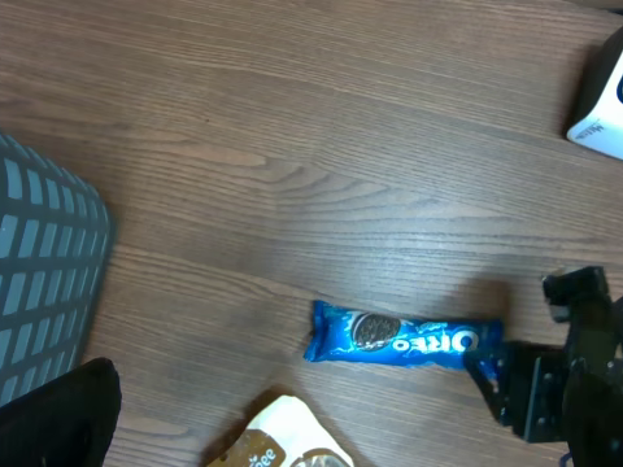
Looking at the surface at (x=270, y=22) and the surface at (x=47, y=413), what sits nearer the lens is the surface at (x=47, y=413).
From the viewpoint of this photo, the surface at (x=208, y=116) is 45 centimetres away.
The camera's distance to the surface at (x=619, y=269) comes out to 43 centimetres.
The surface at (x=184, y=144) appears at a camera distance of 45 centimetres.
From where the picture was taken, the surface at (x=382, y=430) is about 42 centimetres away.
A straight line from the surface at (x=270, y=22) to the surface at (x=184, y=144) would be 16 centimetres long.
